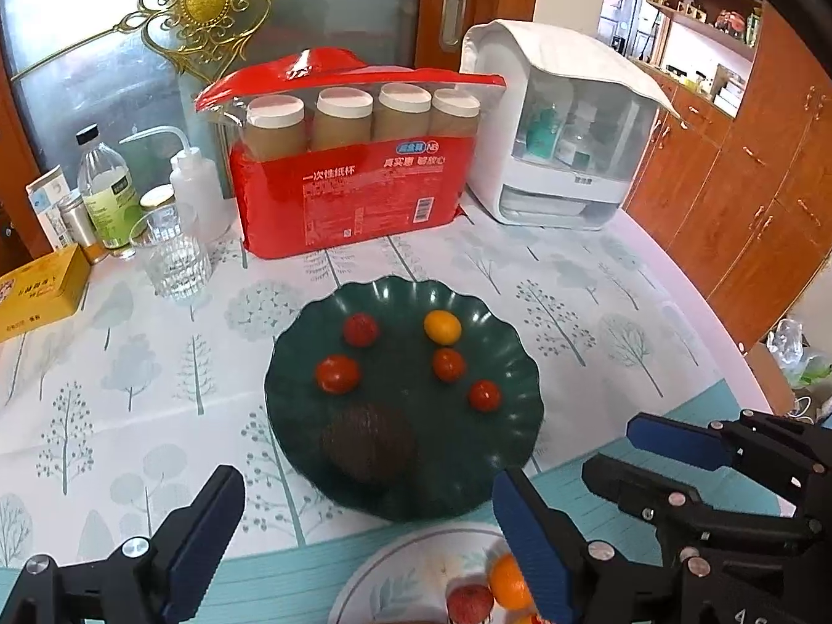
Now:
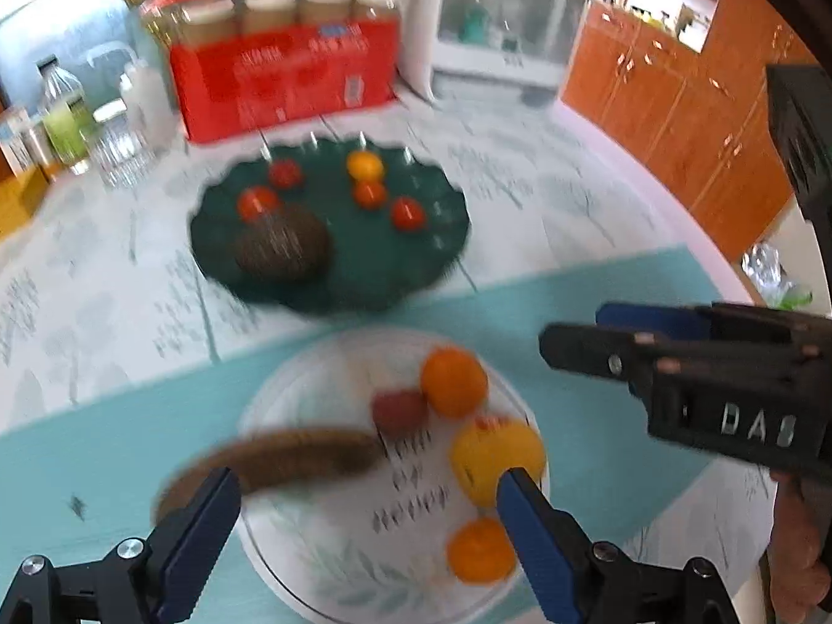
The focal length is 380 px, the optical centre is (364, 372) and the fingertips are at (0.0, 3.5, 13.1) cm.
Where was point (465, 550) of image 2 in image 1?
out of view
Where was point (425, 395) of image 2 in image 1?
[491, 591]
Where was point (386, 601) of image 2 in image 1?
out of view
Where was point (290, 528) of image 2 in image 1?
out of view
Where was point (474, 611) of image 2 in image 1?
out of view
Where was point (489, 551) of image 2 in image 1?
out of view
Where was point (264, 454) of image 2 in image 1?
out of view
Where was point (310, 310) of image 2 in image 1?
[395, 517]
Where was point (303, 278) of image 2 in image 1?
[388, 483]
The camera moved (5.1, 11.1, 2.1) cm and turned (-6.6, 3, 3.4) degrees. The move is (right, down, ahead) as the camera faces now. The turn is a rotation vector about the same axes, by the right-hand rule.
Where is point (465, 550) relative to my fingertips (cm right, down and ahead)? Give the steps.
Same point in image 1: out of view, so can't triangulate
Estimated depth ≈ 17.9 cm
Right of the camera ≈ 5.3 cm
Down from the camera ≈ 9.4 cm
Offset = (right, down, depth) − fingertips = (5.3, 9.4, 17.9) − (0.0, 3.5, 13.1) = (5.3, 5.9, 4.8) cm
Between the fingers? no
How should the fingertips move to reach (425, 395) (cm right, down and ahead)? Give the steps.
Same point in image 1: (491, 591)
Lens distortion: too large to triangulate
Estimated depth ≈ 22.3 cm
Right of the camera = (x − centre x) × depth ÷ focal length = (425 − 364) × 22.3 ÷ 380 = 3.6 cm
Down from the camera = (y − centre y) × depth ÷ focal length = (395 − 372) × 22.3 ÷ 380 = 1.3 cm
Offset = (right, down, depth) − fingertips = (3.6, 1.3, 22.3) − (0.0, 3.5, 13.1) = (3.6, -2.2, 9.2) cm
Between the fingers? no
